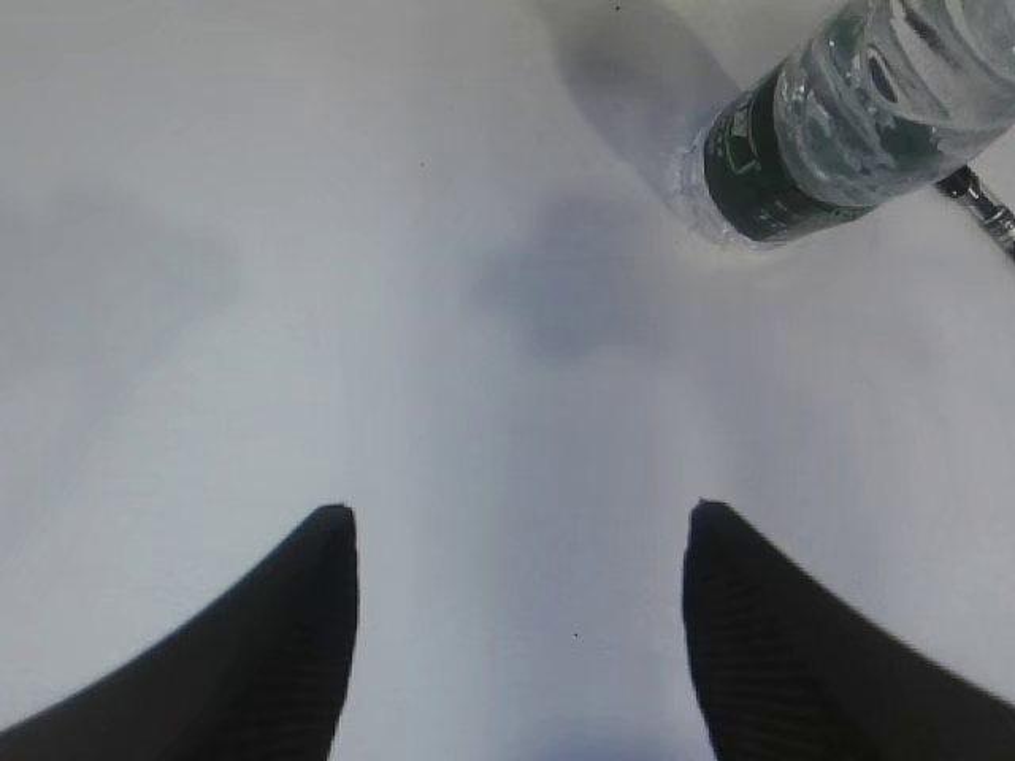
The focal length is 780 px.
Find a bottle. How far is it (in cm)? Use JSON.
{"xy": [900, 87], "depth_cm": 20.4}
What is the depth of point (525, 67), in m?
0.310
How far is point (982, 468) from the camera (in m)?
0.327
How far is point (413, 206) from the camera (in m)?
0.298
